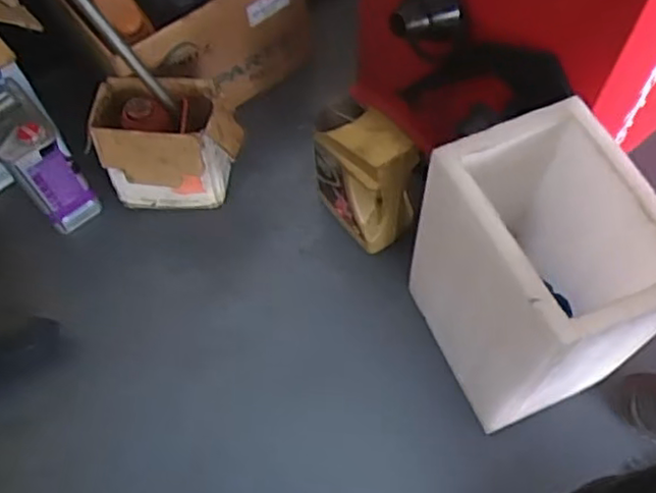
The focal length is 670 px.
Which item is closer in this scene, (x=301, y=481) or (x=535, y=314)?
(x=535, y=314)

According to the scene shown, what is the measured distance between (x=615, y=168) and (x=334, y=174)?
0.480 metres

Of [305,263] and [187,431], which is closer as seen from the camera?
[187,431]

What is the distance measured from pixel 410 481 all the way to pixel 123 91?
79.3 centimetres

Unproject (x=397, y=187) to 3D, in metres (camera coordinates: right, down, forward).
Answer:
(0.112, -0.094, 1.084)

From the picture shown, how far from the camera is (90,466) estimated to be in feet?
3.510

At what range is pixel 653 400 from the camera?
1059mm

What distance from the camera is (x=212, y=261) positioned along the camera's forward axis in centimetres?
126.7

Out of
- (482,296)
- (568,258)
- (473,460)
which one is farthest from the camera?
(473,460)

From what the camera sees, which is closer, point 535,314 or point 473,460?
point 535,314

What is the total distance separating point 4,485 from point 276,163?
74.5 centimetres

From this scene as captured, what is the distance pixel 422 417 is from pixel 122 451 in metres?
0.488

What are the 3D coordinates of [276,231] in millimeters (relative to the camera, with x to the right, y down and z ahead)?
(-100, -29, 1304)

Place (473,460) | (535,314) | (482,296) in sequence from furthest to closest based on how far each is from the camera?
1. (473,460)
2. (482,296)
3. (535,314)

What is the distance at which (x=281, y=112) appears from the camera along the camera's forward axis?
1411 mm

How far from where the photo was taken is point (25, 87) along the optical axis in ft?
3.702

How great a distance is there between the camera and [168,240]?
129.1 cm

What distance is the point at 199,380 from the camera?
3.758ft

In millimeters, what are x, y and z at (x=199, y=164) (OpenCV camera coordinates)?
(-222, -142, 1163)

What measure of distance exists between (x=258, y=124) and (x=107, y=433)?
66.5cm

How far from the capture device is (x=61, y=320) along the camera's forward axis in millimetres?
1146

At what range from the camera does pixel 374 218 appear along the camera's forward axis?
1187 millimetres

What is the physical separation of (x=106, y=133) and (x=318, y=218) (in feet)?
1.366
